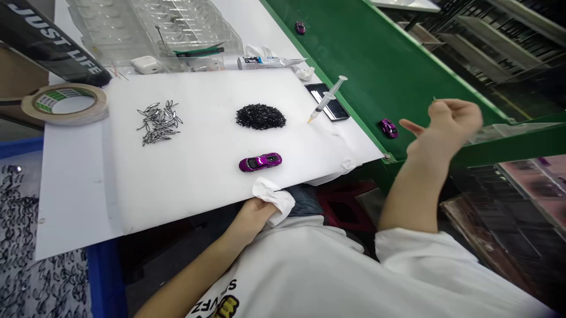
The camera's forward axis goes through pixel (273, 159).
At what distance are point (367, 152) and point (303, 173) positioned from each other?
0.568ft

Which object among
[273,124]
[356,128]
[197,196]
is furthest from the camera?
[356,128]

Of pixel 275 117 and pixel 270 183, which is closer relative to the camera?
pixel 270 183

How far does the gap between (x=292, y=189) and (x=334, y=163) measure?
18.4cm

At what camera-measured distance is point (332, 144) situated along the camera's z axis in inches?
11.54

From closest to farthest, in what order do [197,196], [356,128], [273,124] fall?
[197,196], [273,124], [356,128]

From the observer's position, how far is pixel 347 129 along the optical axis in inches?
12.85

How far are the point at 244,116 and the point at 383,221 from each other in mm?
379

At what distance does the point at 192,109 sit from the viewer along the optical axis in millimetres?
278

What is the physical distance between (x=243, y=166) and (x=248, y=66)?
34.1 centimetres

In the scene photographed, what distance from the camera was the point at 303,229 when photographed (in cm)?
27.8

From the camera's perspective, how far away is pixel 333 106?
1.141 feet

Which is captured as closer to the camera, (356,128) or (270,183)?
(270,183)

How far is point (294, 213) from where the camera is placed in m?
0.359

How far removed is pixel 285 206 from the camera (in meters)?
0.236

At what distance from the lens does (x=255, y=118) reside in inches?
11.02

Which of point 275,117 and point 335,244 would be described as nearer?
point 335,244

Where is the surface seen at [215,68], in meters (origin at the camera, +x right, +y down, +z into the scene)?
(-0.145, -0.303, 0.349)

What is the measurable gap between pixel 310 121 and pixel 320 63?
0.368m

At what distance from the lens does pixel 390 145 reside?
1.225 ft

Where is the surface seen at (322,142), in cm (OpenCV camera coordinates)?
(10.3, -4.7, 29.1)

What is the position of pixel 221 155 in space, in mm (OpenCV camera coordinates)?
(-92, -10, 247)

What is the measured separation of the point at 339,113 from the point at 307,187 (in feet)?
2.823
